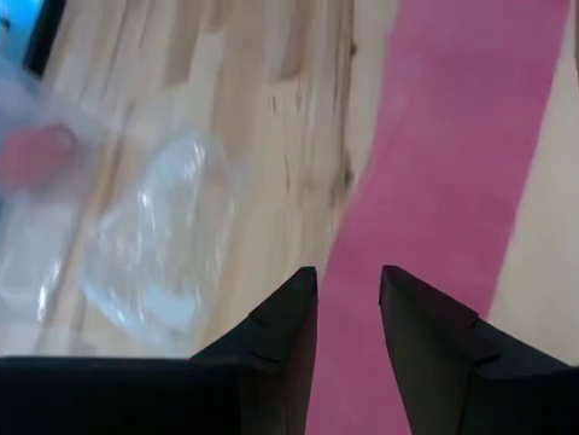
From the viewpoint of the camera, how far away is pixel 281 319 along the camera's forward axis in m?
0.07

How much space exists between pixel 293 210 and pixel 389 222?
7.4 centimetres

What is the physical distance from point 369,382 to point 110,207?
0.30 m

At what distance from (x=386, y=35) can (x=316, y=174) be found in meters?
0.13

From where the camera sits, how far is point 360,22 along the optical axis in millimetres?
330

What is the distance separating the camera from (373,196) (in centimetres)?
27.7

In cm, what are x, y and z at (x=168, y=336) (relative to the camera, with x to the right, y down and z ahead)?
(-9.6, 9.4, 31.1)

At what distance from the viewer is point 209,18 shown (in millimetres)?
411

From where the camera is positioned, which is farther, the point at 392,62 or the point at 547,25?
the point at 392,62

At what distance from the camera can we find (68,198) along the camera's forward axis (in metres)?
0.43

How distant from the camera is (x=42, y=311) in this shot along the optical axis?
0.39m

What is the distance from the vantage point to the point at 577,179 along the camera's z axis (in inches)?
8.51

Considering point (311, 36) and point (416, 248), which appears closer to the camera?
point (416, 248)

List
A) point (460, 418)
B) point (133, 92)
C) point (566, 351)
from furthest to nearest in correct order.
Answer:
point (133, 92), point (566, 351), point (460, 418)

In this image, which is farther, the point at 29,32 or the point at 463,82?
the point at 29,32

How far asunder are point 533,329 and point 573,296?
0.03 metres

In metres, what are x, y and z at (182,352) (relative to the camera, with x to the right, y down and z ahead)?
(-0.082, 0.103, 0.301)

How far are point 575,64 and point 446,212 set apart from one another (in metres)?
0.12

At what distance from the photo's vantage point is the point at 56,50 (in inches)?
21.76

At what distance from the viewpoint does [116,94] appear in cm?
44.5

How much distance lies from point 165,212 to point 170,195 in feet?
0.06

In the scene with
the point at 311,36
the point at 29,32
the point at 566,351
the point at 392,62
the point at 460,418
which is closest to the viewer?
the point at 460,418

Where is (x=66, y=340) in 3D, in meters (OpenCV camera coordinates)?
(-0.208, 0.115, 0.368)
